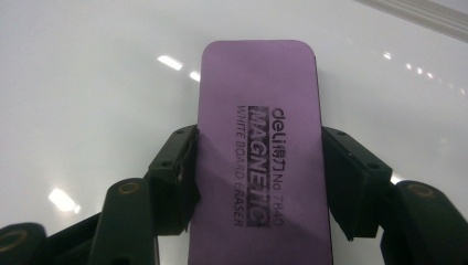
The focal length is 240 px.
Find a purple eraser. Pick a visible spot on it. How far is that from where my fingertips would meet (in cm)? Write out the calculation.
Where the fingertips would meet: at (252, 146), depth ≈ 11.2 cm
Purple eraser: at (261, 224), depth ≈ 7.8 cm
Ahead = object depth − fingertip depth = 7.8 − 11.2 = -3.4 cm
Right of the fingertips ≈ 0.0 cm
Down from the fingertips ≈ 2.3 cm
Straight-line distance = √(ahead² + right² + down²) = √((-3.4)² + 0.0² + 2.3²) = 4.1 cm
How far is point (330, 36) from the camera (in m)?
0.140
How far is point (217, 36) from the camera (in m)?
0.142
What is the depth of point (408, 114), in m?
0.127
